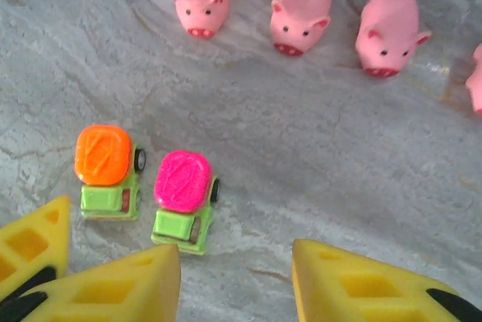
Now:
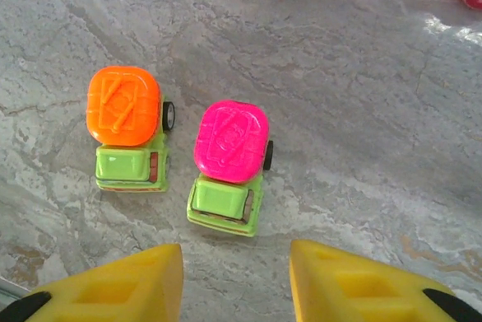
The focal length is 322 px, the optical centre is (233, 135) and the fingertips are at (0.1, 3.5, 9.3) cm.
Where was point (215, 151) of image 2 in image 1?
[169, 188]
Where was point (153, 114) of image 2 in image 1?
[124, 160]
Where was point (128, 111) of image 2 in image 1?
[106, 159]
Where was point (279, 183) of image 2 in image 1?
[226, 212]
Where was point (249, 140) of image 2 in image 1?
[194, 180]
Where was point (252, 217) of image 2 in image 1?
[200, 238]
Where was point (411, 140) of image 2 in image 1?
[329, 177]
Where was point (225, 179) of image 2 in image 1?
[176, 210]
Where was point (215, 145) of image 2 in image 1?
[169, 184]
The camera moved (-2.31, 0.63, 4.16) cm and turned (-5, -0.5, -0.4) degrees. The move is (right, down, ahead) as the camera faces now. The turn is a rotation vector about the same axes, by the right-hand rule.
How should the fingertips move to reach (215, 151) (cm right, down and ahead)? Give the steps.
In image 1: (169, 188)
Lens distortion: small
Without the rotation = (169, 188) rotated by (5, 0.5, 0.4) degrees = (172, 159)
Parallax in x = 172 - 215 = -43 px
Pixels from centre = 172 - 233 = -61 px
Depth = (focal length · move right - pixels from centre · move ahead) / parallax = (322 · (-2.31) - (-61) · 4.16) / (-43) = (-743.82 - (-253.76)) / (-43) = -490.06 / (-43) = 11.4 cm
Right of the camera = (x - centre x) · depth / focal length = (215 - 233) · 11.4 / 322 = -0.6 cm
Down from the camera = (y - centre y) · depth / focal length = (151 - 135) · 11.4 / 322 = 0.6 cm
From the fingertips = (right, down, depth) - fingertips = (-0.6, 0.6, 11.4) - (0.1, 3.5, 9.3) = (-0.7, -2.9, 2.1) cm
If I closed now, would that point be between the fingertips? no
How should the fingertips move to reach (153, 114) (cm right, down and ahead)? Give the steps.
In image 1: (124, 160)
Lens distortion: small
Without the rotation = (124, 160) rotated by (5, 0.5, 0.4) degrees = (127, 131)
Parallax in x = 127 - 153 = -26 px
Pixels from centre = 127 - 233 = -106 px
Depth = (focal length · move right - pixels from centre · move ahead) / parallax = (322 · (-2.31) - (-106) · 4.16) / (-26) = (-743.82 - (-440.96)) / (-26) = -302.86 / (-26) = 11.6 cm
Right of the camera = (x - centre x) · depth / focal length = (153 - 233) · 11.6 / 322 = -2.9 cm
Down from the camera = (y - centre y) · depth / focal length = (114 - 135) · 11.6 / 322 = -0.8 cm
From the fingertips = (right, down, depth) - fingertips = (-2.9, -0.8, 11.6) - (0.1, 3.5, 9.3) = (-3.0, -4.3, 2.3) cm
If I closed now, would that point be between the fingertips? no
